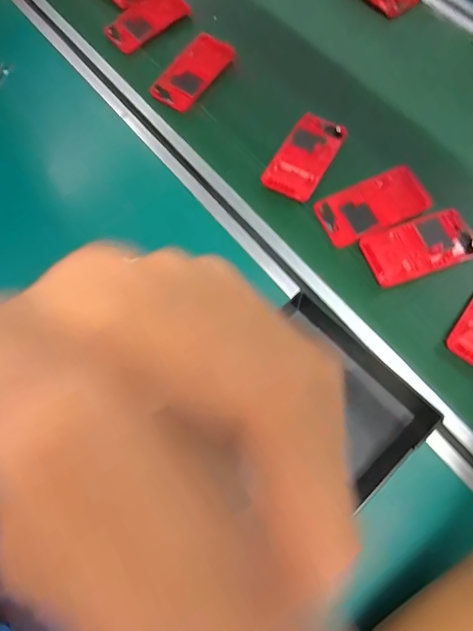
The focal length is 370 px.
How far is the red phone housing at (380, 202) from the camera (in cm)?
42.4
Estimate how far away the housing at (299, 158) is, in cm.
44.6
